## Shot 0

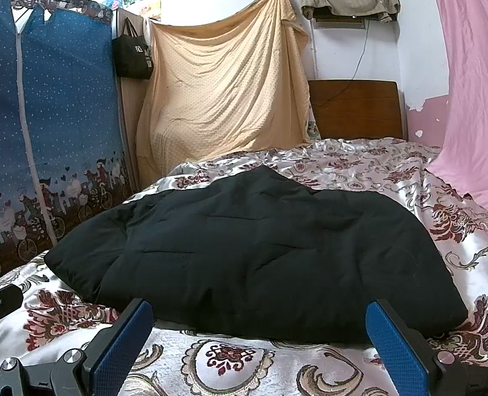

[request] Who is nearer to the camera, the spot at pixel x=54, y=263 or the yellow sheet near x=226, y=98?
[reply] The closer one is the spot at pixel x=54, y=263.
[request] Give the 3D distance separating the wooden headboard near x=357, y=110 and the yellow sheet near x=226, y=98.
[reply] Around 0.96 m, point to point.
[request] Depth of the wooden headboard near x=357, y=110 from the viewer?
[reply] Depth: 1.76 m.
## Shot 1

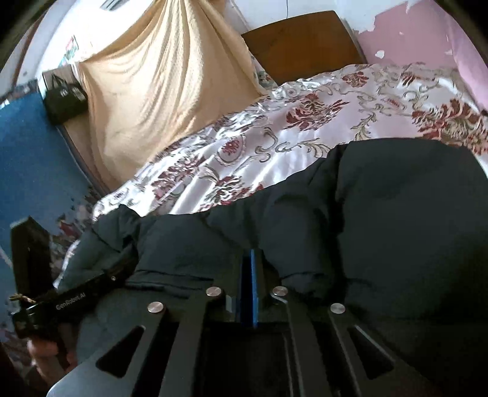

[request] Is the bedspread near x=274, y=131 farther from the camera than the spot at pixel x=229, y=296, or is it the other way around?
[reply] Farther: the bedspread near x=274, y=131
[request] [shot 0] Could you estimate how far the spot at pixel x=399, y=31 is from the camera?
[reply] 1.47 m.
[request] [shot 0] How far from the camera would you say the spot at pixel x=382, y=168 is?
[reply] Somewhere near 0.95 m.
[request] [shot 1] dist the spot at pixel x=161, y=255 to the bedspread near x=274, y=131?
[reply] That's roughly 0.31 m.
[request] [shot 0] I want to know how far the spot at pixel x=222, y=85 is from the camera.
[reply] Roughly 1.67 m from the viewpoint.
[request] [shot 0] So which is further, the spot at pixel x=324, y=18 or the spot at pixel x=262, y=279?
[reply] It's the spot at pixel x=324, y=18.
